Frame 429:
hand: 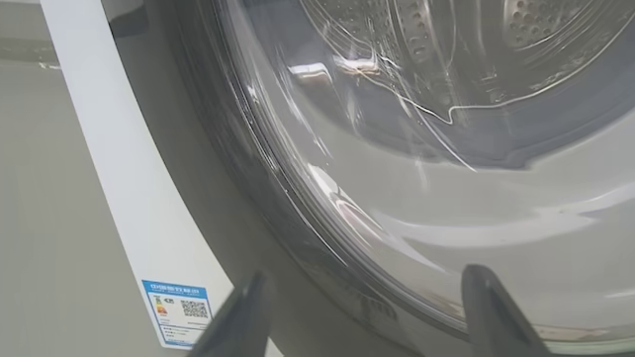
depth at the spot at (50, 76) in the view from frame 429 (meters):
1.29
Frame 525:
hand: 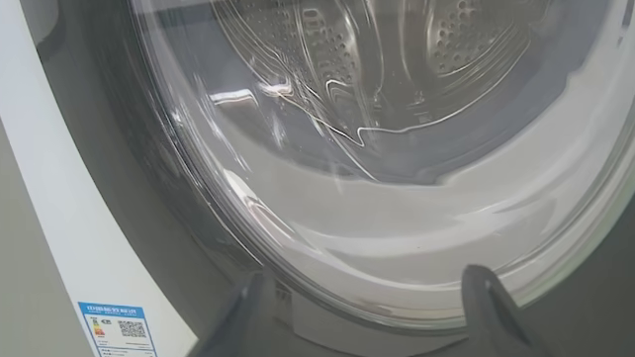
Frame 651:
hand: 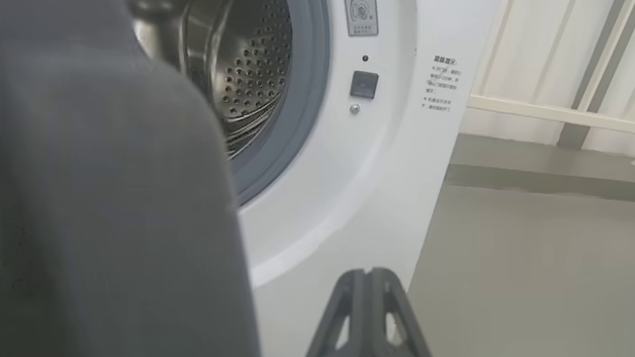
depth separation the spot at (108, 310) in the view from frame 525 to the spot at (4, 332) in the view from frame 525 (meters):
0.13
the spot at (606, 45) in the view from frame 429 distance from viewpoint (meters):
0.34
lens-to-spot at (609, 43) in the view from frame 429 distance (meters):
0.34
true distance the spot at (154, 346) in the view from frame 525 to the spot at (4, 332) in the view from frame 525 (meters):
0.25
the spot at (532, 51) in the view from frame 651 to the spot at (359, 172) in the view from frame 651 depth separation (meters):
0.99
